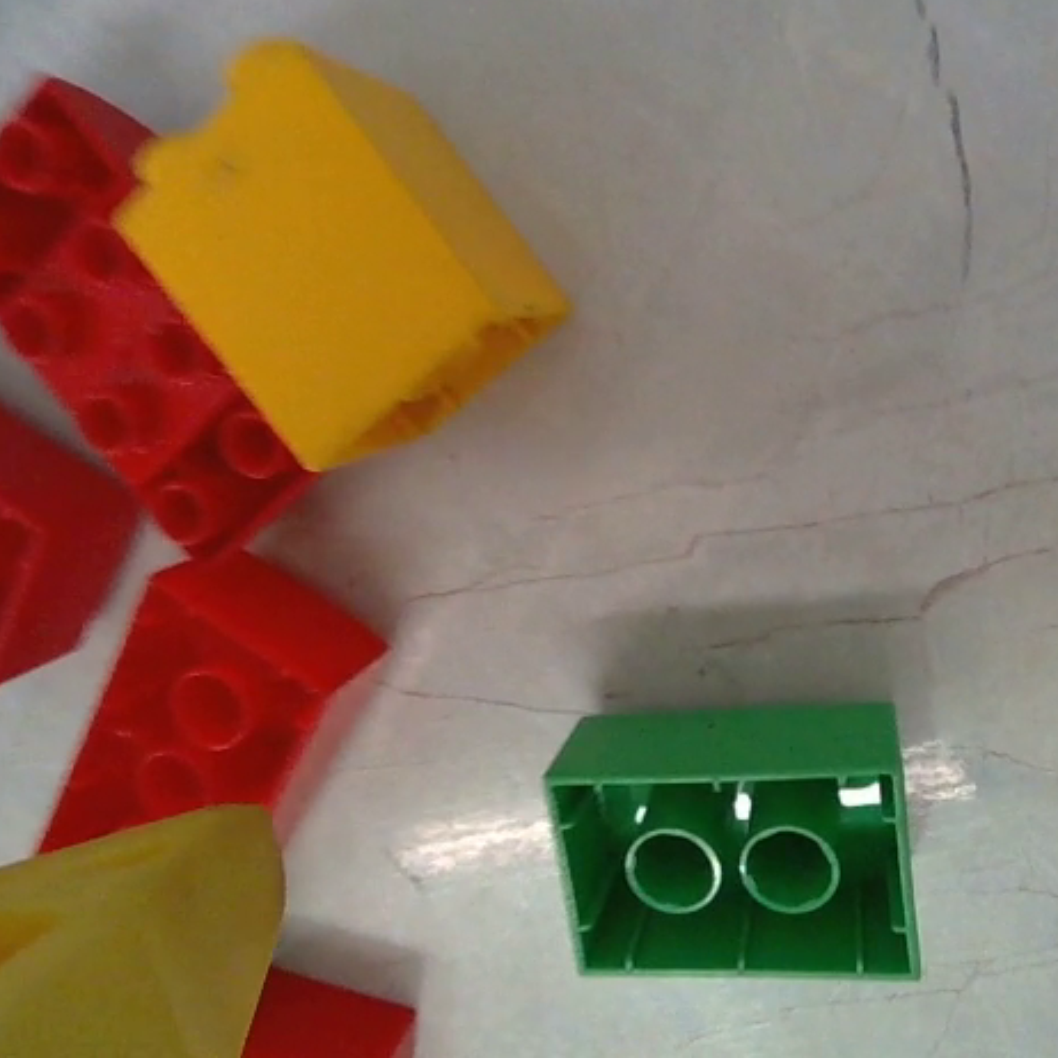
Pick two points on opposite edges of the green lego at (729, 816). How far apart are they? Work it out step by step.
Physical size ≈ 3.5 cm
Edges: (725, 711), (737, 972)
Size in pixels = √((737 - 725)² + (972 - 711)²) = 261 px
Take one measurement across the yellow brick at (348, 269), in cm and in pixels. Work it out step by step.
Physical size ≈ 4.6 cm
Edges: (223, 109), (456, 406)
Size in pixels = √((456 - 223)² + (406 - 109)²) = 377 px
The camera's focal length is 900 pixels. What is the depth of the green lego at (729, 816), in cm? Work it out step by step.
Distance = focal length × physical size / size in pixels = 900 × 3.5 / 261 = 12.1 cm
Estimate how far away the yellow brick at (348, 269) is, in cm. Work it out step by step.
Distance = focal length × physical size / size in pixels = 900 × 4.6 / 377 = 11.0 cm
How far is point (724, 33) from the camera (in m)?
0.119
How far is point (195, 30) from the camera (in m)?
0.132
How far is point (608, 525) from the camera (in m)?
0.137
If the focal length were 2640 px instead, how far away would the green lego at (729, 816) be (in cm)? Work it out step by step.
Distance = focal length × physical size / size in pixels = 2640 × 3.5 / 261 = 35.4 cm
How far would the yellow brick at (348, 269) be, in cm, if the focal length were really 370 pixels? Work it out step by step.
Distance = focal length × physical size / size in pixels = 370 × 4.6 / 377 = 4.5 cm
